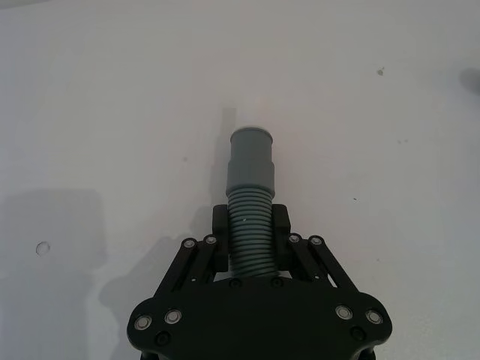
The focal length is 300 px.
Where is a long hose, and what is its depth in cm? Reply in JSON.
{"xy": [250, 251], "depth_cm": 15.0}
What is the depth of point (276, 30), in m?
0.215
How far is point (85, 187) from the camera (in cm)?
15.0
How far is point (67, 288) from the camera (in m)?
0.131
